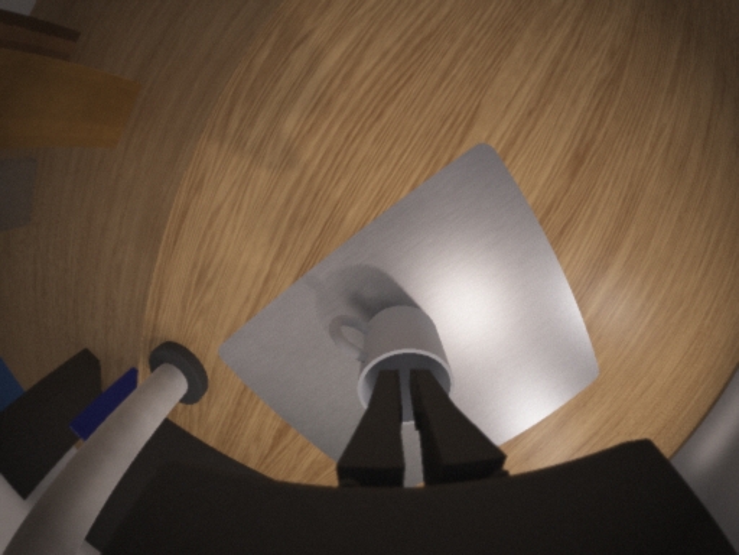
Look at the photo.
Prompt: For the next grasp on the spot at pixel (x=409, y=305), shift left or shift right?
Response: right

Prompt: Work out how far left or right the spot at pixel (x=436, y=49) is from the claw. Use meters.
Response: Approximately 0.04 m right.

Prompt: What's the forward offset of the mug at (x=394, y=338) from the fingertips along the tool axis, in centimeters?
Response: 10 cm more.

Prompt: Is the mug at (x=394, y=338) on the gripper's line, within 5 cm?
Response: Yes.

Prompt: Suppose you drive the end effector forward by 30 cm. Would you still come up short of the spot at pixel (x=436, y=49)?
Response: No.

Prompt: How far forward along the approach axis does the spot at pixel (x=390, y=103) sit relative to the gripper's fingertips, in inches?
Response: I'd say 6 in.

